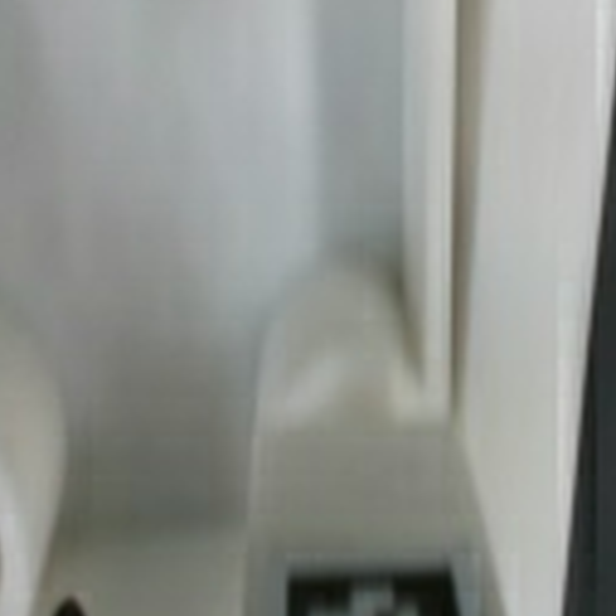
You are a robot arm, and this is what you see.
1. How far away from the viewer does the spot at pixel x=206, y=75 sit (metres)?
Approx. 0.140 metres
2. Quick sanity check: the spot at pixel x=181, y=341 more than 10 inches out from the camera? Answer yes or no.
No
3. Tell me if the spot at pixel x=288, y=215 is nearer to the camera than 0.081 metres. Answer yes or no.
No
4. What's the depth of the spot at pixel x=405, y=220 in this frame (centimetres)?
Approx. 14.6 centimetres
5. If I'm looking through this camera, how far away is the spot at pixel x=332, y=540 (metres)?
Approx. 0.104 metres
